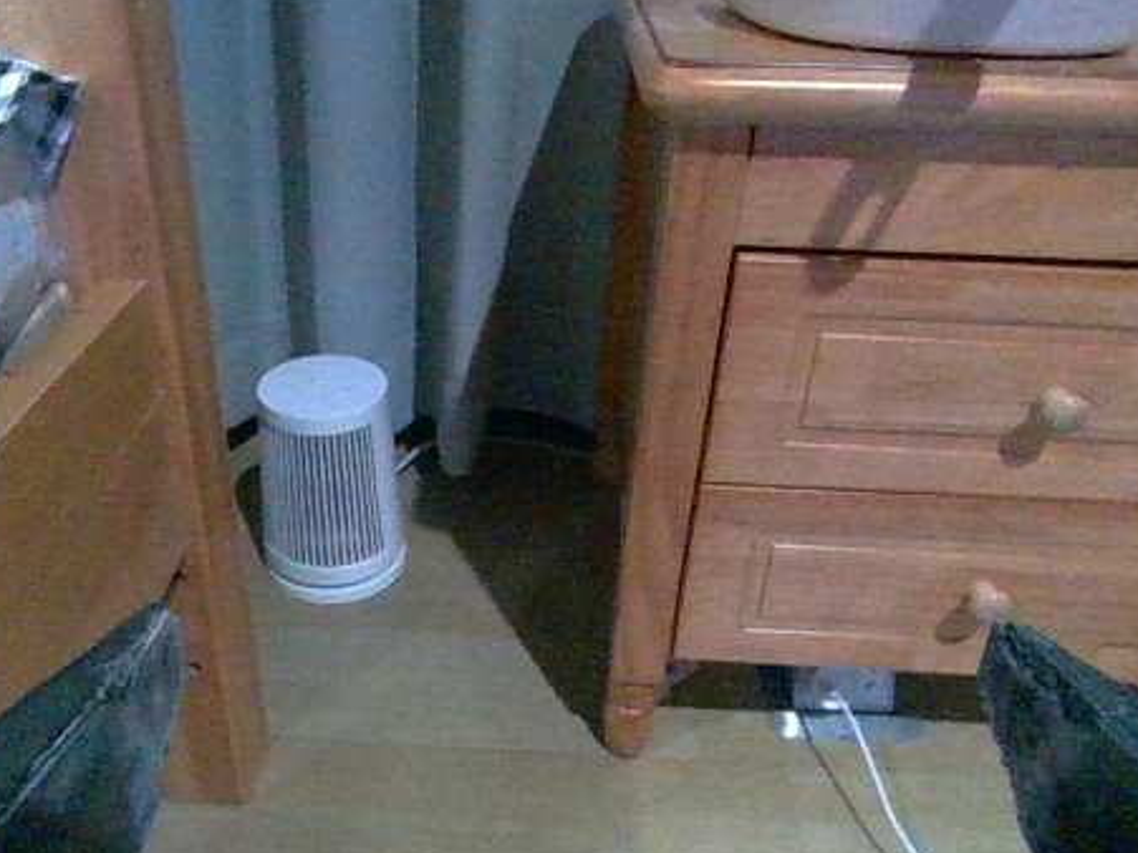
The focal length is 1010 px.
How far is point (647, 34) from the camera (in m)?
0.524
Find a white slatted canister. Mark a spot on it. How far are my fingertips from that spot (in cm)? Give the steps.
Where the fingertips would meet: pixel (578, 650), depth ≈ 10.2 cm
White slatted canister: pixel (331, 511), depth ≈ 84.2 cm
Forward = object depth - fingertip depth = 84.2 - 10.2 = 74.0 cm
Right of the fingertips ≈ -14.1 cm
Down from the fingertips ≈ 3.9 cm
Straight-line distance = √(forward² + right² + down²) = √(74.0² + (-14.1)² + 3.9²) = 75.4 cm
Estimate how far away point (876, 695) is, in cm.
75.9
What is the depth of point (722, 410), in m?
0.572
